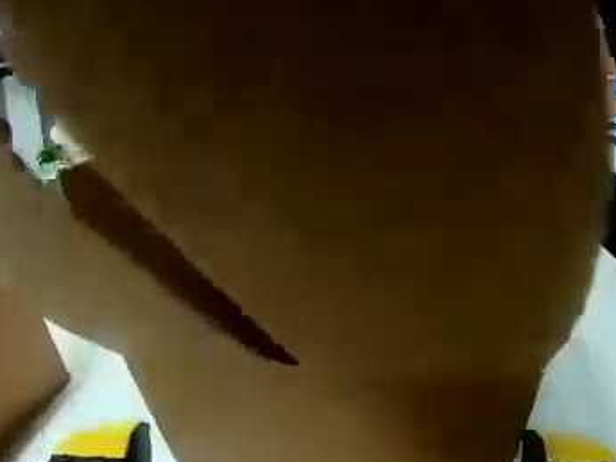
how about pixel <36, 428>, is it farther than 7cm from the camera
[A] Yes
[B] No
A
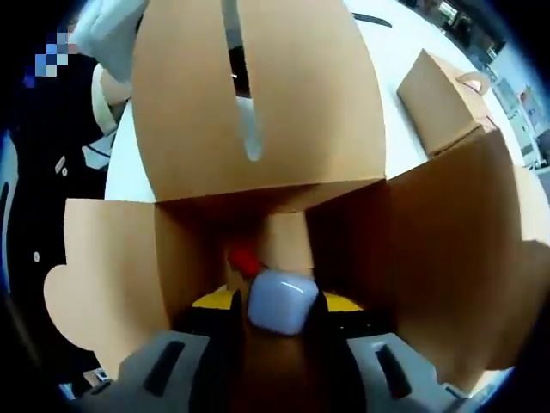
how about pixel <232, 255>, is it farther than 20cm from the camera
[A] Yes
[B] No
B
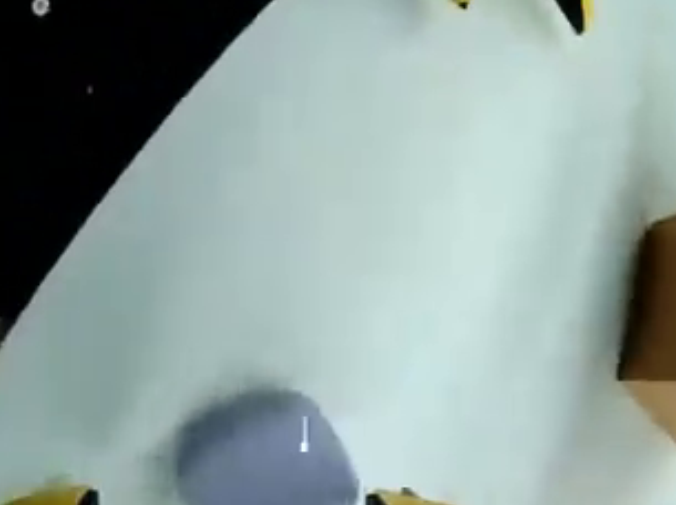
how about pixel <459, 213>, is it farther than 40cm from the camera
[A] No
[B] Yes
A
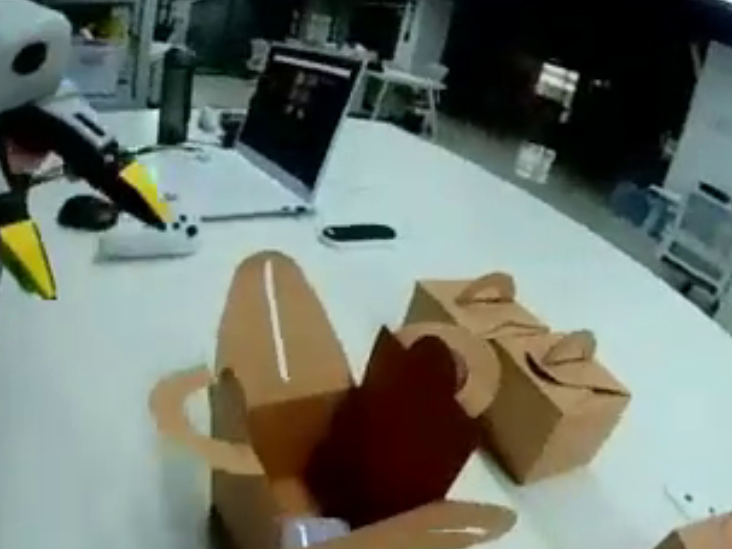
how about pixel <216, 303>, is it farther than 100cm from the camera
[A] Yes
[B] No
B
